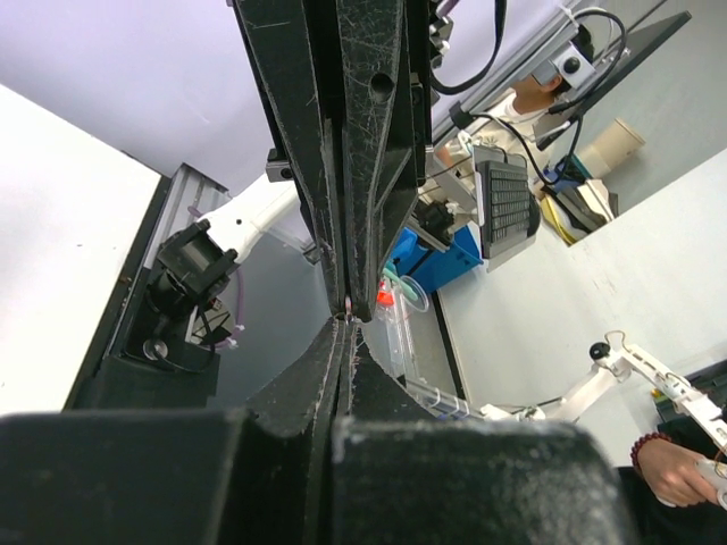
(1) please estimate depth for the surface at column 443, row 363
Reply in plain English.
Solution: Roughly 270.9 cm.
(2) Which one is more distant from the lens: the surface at column 591, row 418 or the surface at column 217, row 223? Reply in plain English.
Solution: The surface at column 591, row 418 lies farther out.
(3) Of the surface at column 92, row 114 and the surface at column 449, row 275, which has the smaller depth? Reply in plain English.
Solution: I'd say the surface at column 92, row 114.
(4) What distance is there between the surface at column 136, row 31 and the surface at column 591, row 418? Reply in plain English.
Solution: Best guess: 222.1 cm.
(5) How far off is the surface at column 92, row 114 from the surface at column 217, row 223? Reply in plain English.
Solution: Around 38.0 cm.
(6) How far from the camera would you say the surface at column 400, row 209 is? Reply in plain English.
Solution: 19.8 cm from the camera.
(7) How far from the camera would you say the surface at column 136, row 31 is? Reply in plain English.
Solution: It's roughly 63.1 cm from the lens.
